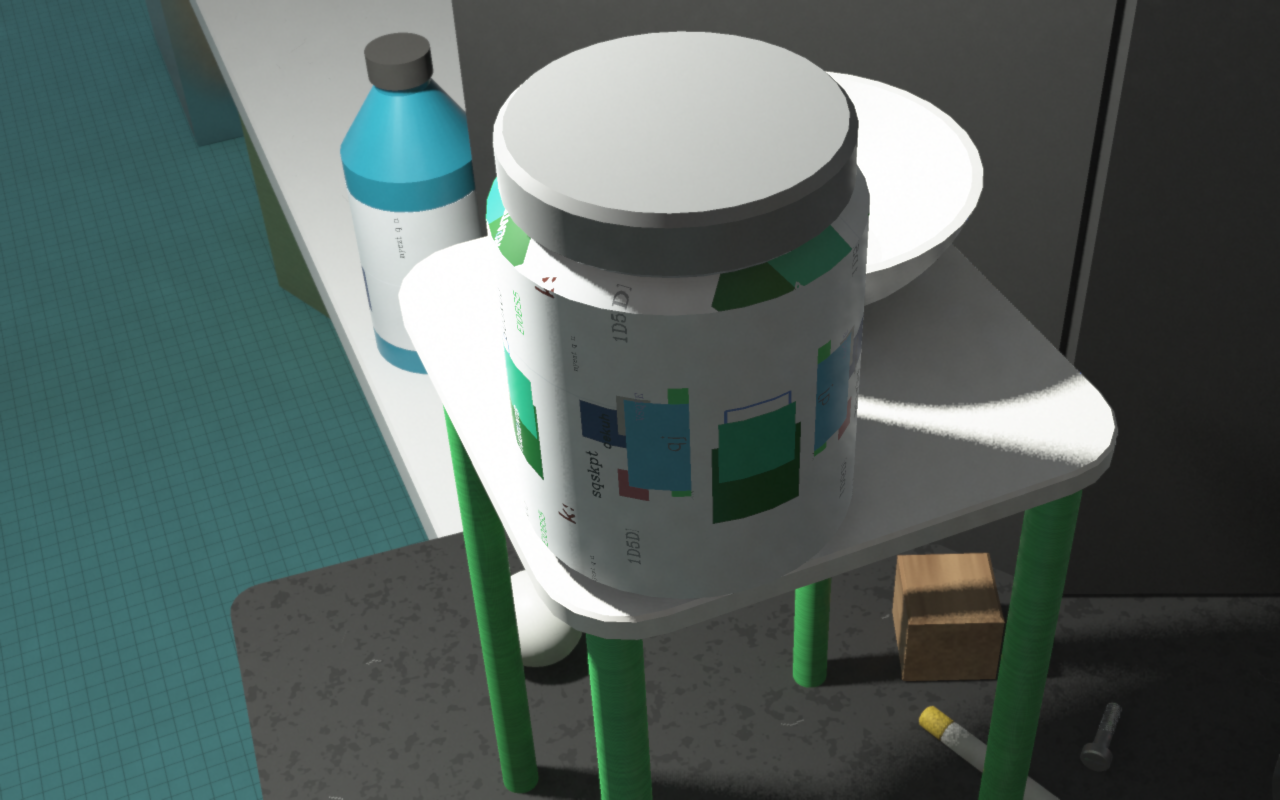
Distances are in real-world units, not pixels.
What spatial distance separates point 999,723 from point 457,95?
656mm

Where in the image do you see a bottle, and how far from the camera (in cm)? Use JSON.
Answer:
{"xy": [405, 181], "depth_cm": 73.9}

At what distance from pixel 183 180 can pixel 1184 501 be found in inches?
81.26

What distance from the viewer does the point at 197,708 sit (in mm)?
1679

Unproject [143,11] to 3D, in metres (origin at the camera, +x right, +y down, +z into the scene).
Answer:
(-0.891, -0.697, 2.886)

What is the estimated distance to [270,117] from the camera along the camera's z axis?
1.014 m

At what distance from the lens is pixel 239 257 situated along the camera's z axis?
7.526 ft

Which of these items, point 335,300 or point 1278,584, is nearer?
point 1278,584

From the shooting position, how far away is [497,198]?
33.7 centimetres

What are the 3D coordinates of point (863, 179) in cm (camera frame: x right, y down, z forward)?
(4.7, -4.7, 34.0)

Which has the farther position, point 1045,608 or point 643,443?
point 1045,608

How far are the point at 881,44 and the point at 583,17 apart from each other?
13.6cm

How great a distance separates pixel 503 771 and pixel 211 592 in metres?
1.266

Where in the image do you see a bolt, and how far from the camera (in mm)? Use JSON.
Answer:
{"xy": [1099, 748], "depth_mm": 609}

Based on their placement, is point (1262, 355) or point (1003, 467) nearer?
point (1003, 467)

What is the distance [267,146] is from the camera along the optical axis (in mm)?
988

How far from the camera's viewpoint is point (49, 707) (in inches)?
66.46

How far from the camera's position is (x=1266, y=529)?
2.136 ft

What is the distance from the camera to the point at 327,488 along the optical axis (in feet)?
6.311
